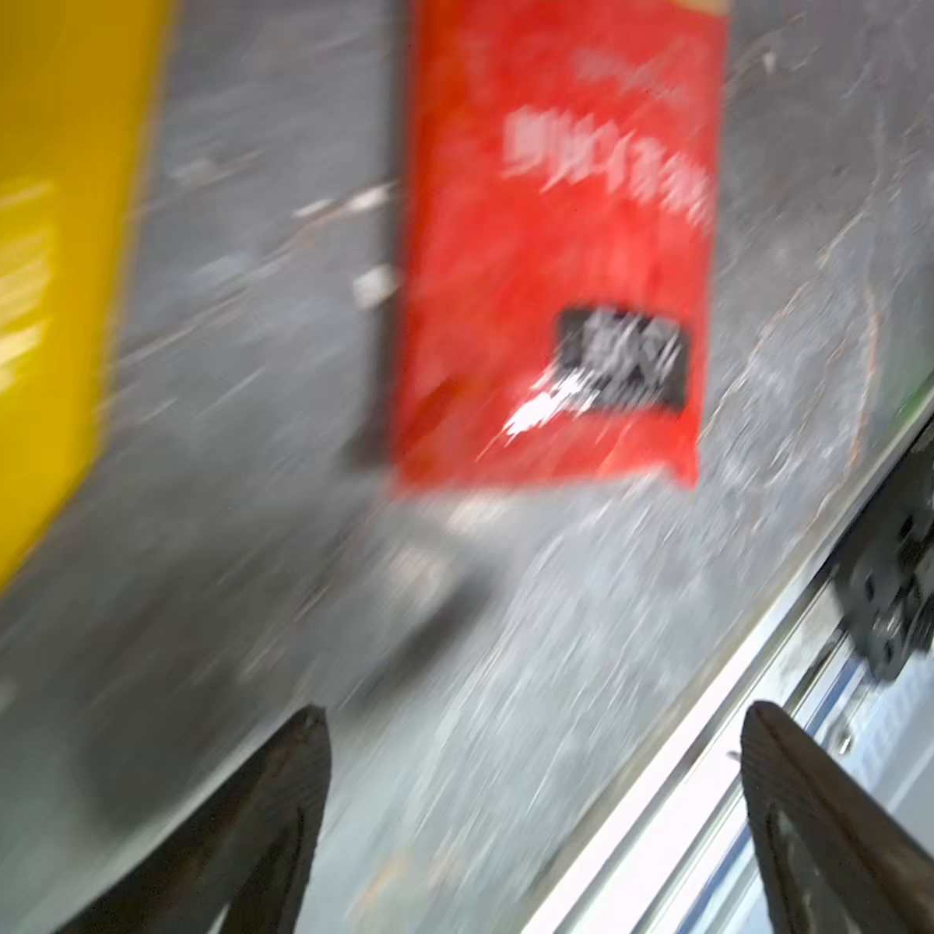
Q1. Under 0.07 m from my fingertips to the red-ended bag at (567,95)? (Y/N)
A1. N

